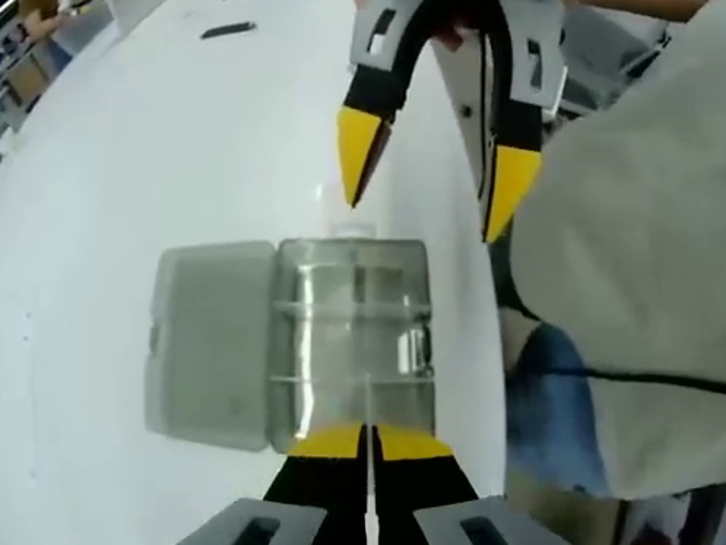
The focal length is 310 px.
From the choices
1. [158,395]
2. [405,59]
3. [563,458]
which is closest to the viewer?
[405,59]

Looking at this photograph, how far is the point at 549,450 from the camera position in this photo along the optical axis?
0.251 metres

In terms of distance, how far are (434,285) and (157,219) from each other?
0.305m

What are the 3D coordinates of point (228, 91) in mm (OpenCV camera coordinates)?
(-195, -268, 367)

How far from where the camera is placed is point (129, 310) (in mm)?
252

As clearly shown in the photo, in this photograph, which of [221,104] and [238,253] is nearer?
[238,253]

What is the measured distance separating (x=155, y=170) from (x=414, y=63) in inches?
13.37

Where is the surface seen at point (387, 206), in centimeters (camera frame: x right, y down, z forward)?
(2.5, -6.6, 30.6)

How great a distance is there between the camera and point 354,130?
0.135 m

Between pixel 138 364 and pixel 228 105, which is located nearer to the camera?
pixel 138 364

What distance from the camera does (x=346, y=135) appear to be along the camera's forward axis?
137 mm

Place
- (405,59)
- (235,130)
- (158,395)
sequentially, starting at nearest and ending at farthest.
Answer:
(405,59) < (158,395) < (235,130)

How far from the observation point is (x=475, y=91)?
1581mm

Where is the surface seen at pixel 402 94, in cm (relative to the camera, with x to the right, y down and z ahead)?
(1.9, -8.6, 13.1)

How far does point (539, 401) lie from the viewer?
0.887 feet

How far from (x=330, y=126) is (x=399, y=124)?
8.3 centimetres

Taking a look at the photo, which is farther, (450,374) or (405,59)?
(450,374)

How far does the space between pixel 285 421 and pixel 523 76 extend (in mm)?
267

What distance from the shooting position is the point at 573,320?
0.188 meters

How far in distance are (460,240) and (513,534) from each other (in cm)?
27.9

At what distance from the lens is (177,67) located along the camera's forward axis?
0.403 metres

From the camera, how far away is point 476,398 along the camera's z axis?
246 mm

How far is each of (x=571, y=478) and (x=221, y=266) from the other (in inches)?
16.53
